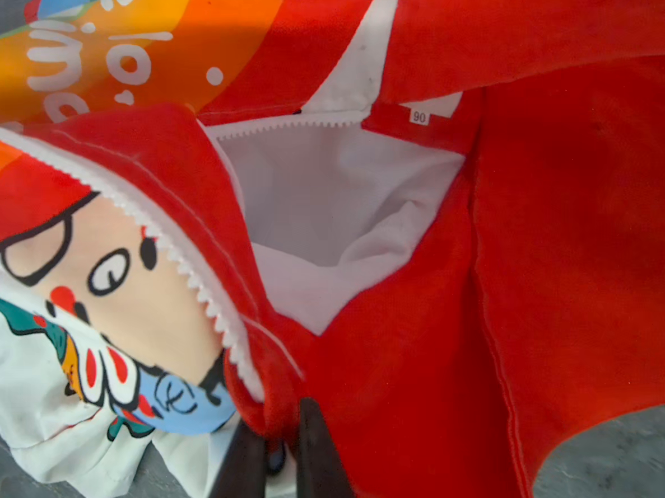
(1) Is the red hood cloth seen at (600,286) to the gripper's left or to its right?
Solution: The answer is right.
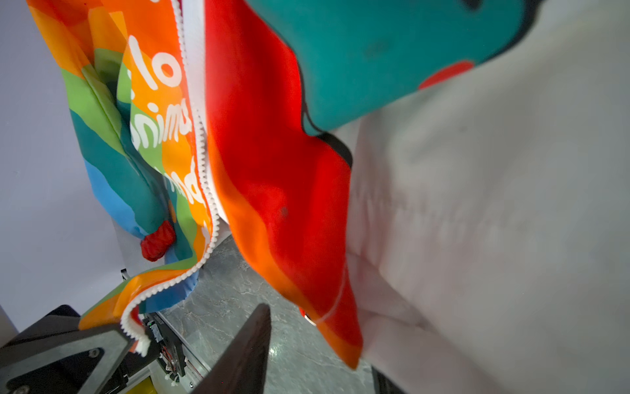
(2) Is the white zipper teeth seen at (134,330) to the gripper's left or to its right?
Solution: The answer is left.
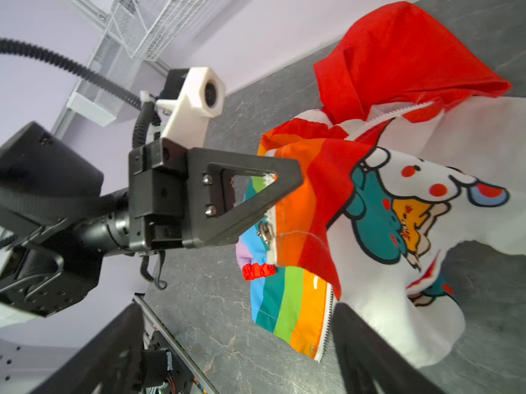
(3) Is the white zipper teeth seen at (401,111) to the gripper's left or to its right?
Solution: The answer is right.
